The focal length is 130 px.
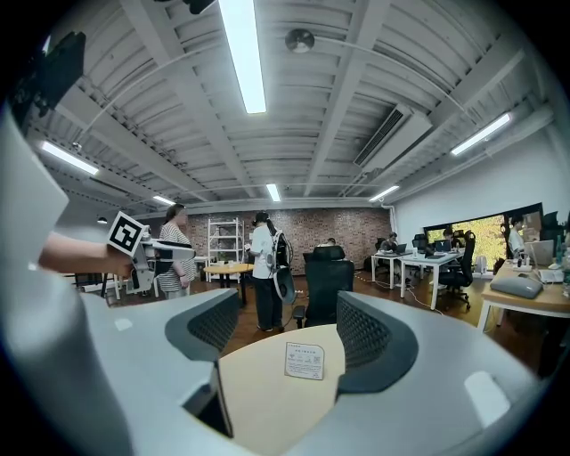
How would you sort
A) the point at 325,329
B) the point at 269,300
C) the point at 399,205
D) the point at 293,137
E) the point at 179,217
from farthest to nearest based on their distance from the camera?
the point at 399,205 → the point at 293,137 → the point at 269,300 → the point at 179,217 → the point at 325,329

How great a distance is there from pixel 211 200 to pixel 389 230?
6.533 m

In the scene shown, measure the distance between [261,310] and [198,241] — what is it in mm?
4083

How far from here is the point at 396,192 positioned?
341.7 centimetres

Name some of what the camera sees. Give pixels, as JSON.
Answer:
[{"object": "card stand", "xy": [305, 361]}]

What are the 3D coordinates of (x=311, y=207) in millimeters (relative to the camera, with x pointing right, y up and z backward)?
(797, 640, -4407)

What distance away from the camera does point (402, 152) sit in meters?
1.828

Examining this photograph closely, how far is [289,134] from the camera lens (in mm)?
1983

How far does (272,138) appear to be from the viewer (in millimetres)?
2048

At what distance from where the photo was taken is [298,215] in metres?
4.517

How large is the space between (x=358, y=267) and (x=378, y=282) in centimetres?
142.8

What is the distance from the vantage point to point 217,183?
3.530 meters

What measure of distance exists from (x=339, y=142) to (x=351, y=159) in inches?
28.16

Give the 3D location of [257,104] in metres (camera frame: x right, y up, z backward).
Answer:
(-0.255, 1.055, -0.920)

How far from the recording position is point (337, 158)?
102.90 inches

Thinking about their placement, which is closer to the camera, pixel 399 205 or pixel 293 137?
pixel 293 137

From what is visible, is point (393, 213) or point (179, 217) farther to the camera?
point (393, 213)

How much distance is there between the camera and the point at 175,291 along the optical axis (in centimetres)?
84.3
